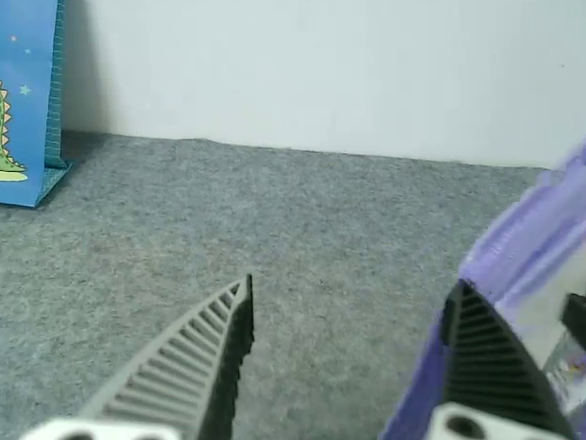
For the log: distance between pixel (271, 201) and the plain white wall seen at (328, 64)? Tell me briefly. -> roughly 162 millimetres
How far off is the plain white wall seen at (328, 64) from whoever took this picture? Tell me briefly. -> Looks like 473 millimetres.
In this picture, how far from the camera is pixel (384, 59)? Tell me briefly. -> Roughly 470 millimetres.
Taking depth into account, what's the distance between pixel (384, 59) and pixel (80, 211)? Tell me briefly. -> Just about 350 millimetres.
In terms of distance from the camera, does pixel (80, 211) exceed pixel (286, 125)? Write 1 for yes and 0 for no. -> 0
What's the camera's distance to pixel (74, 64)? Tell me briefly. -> About 466 millimetres from the camera.
